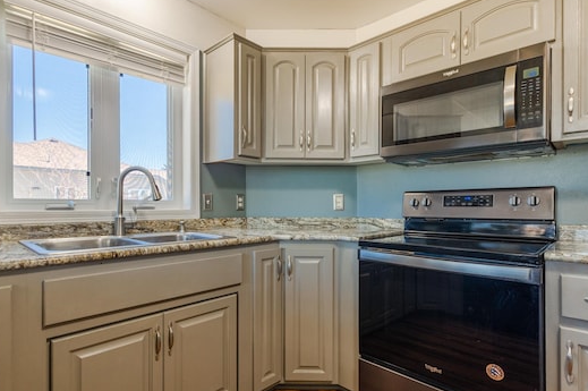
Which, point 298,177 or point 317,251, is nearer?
point 317,251

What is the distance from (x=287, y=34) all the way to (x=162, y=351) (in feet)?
7.44

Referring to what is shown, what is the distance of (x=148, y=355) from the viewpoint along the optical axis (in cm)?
137

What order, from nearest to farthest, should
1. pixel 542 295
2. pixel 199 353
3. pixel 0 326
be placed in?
1. pixel 0 326
2. pixel 542 295
3. pixel 199 353

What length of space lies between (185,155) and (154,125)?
262mm

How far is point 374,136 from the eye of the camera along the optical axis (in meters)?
2.15

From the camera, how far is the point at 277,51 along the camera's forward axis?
2302 millimetres

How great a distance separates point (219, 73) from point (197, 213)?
0.92 metres

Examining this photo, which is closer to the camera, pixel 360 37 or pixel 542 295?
pixel 542 295

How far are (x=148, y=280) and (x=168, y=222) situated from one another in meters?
0.79

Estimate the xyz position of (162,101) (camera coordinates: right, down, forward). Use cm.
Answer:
(-84, -60, 224)

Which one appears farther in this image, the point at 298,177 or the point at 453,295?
the point at 298,177

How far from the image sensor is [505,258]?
1.33m

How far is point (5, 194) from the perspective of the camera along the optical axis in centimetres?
156

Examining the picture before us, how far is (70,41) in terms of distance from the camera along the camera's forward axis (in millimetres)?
1785

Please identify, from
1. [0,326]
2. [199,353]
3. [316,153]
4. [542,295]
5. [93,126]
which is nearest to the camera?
[0,326]

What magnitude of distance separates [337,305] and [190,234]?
940 millimetres

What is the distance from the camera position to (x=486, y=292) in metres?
1.39

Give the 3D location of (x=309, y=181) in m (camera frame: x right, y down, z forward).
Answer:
(0.12, -0.10, 2.56)

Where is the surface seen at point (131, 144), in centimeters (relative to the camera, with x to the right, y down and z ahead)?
(-96, -30, 207)

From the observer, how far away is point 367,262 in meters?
1.77

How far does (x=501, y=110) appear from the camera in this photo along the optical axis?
164cm

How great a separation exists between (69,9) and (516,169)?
2.43 m
